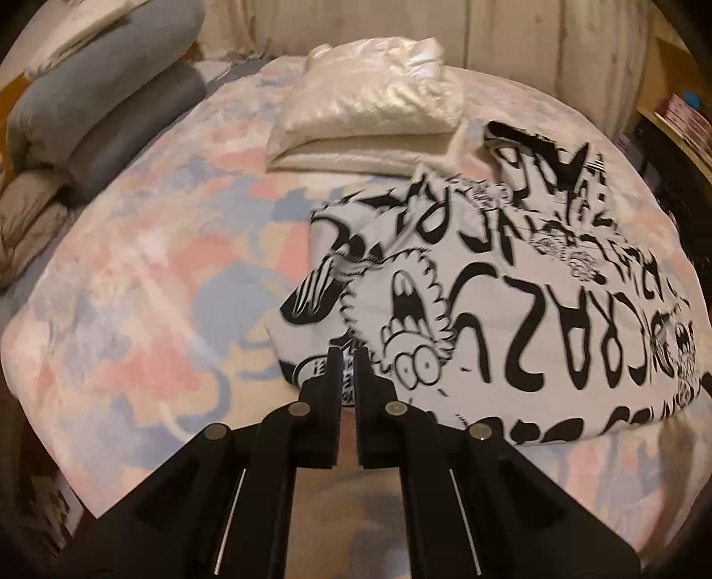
folded cream puffy quilt pixel ... [373, 103]
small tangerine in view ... no
